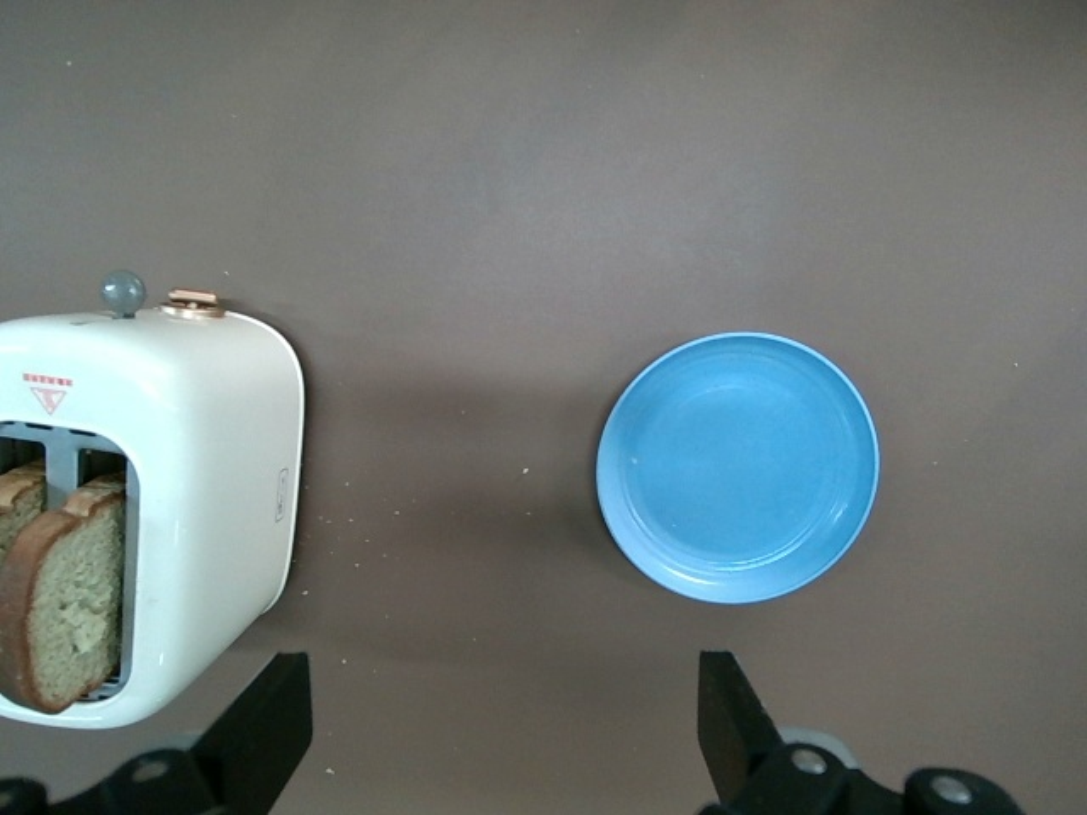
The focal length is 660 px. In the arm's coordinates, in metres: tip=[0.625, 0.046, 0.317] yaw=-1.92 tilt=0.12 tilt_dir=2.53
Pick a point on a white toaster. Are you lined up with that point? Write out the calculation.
White toaster: pixel (187, 493)
Going straight down, the gripper lands at: (548, 409)
Error right in the picture ≈ -0.181 m
Error up in the picture ≈ -0.011 m
Picture right, in the arm's axes = (cos(yaw), sin(yaw)) = (cos(-1.92), sin(-1.92)) = (-0.342, -0.940)
Picture up, in the arm's axes = (-sin(yaw), cos(yaw)) = (0.940, -0.342)
Move = error right × picture right + error up × picture up = -0.181 × (-0.342, -0.940) + (-0.011) × (0.940, -0.342) = (0.052, 0.174) m
Target = tip + move = (0.625, 0.046) + (0.052, 0.174) = (0.677, 0.220) m
Distance to move = √(0.052² + 0.174²) = 0.182 m
Lined up (within 0.02 m)? 0.182 ≥ 0.02, so no
